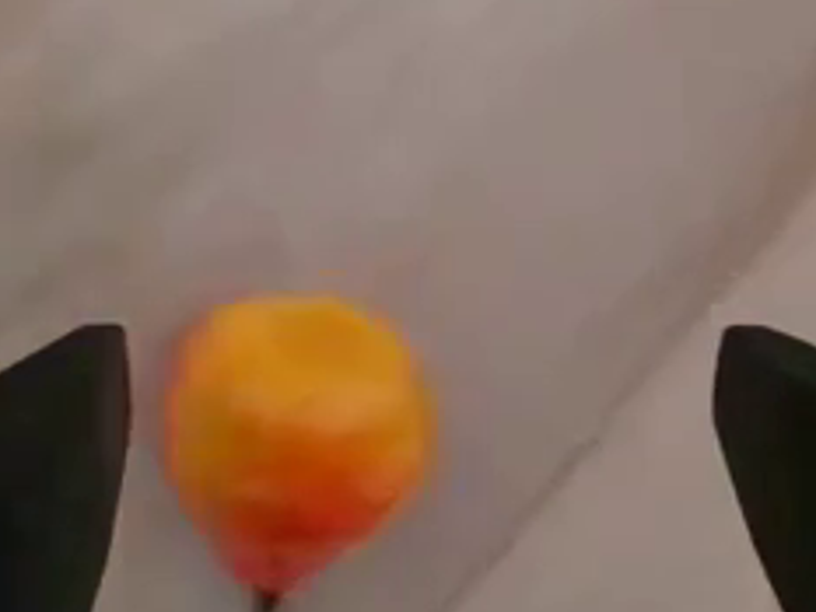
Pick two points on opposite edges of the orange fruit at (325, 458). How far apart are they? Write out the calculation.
Real size ≈ 2.9 cm
Opposite edges: (193, 524), (435, 405)
Apparent size = √((435 - 193)² + (524 - 405)²) = 270 px
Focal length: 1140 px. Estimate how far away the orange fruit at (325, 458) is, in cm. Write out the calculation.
Distance = focal length × real size / apparent size = 1140 × 2.9 / 270 = 12.2 cm
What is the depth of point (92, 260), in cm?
13.7
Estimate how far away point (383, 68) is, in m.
0.149
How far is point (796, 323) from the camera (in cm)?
16.9
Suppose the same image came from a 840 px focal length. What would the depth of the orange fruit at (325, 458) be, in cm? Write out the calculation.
Distance = focal length × real size / apparent size = 840 × 2.9 / 270 = 9.0 cm
